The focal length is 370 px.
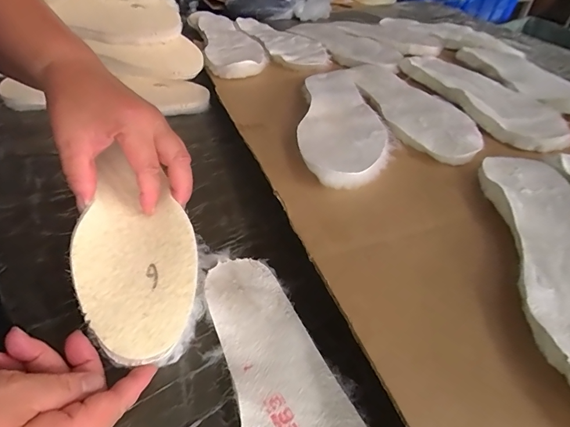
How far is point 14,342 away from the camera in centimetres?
22.8

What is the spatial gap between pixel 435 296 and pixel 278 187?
172 millimetres

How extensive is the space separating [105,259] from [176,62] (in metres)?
0.37

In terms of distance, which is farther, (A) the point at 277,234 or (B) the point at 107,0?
(B) the point at 107,0

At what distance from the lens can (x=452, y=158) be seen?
38.8cm

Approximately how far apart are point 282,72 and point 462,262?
431mm

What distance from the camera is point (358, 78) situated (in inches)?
21.20

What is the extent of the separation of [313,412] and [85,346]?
16.3cm

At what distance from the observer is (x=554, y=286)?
0.25 metres

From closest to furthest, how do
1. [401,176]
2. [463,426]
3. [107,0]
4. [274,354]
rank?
[463,426] → [274,354] → [401,176] → [107,0]

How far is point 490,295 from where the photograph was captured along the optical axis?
263 millimetres

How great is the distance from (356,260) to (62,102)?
0.26 meters

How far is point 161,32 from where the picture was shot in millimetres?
527

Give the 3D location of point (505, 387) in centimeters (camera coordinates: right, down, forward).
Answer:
(12.5, 9.9, 21.4)

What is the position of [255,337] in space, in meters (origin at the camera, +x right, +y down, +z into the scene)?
(-0.023, 0.096, 0.288)

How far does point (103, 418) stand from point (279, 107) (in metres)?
0.42

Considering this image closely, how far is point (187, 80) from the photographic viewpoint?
0.57 m

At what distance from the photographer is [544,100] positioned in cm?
47.5

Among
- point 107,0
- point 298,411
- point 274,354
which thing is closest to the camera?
point 298,411

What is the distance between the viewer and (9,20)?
290 mm

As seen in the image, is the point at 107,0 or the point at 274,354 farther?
the point at 107,0

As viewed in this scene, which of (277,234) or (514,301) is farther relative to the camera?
(277,234)

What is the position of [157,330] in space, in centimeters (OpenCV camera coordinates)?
(-9.3, 8.5, 26.8)
